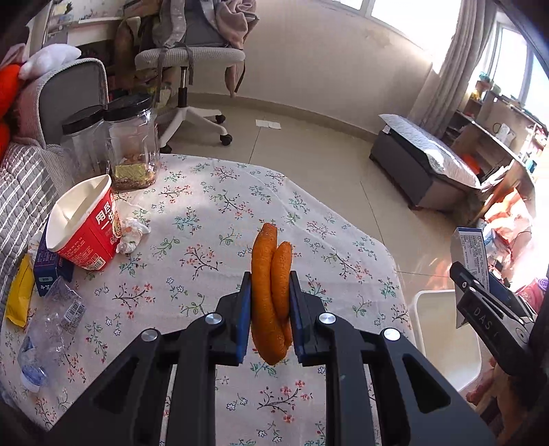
[request] Would you say the surface at (301, 339) is behind the surface at (279, 285), depth-wise, from the camera's view? Write 1 for yes and 0 for no.
[reply] 0
[request] Would you say the surface at (153, 264) is behind the surface at (201, 87), depth-wise, from the camera's view? Write 1 for yes and 0 for no.
[reply] 0
[request] Would you say the surface at (351, 285) is behind the surface at (359, 140), depth-wise, from the camera's view? Write 1 for yes and 0 for no.
[reply] 0
[request] how far is the surface at (359, 140) from the surface at (153, 264) in real life
Measure in millimetres. A rough figure will do. Spell it out.
[reply] one thousand seven hundred twenty-five millimetres
[request] Camera-to-surface at (329, 70) range (millimetres)? A rough figure will do. Spell it out.
[reply] one thousand two hundred eighteen millimetres
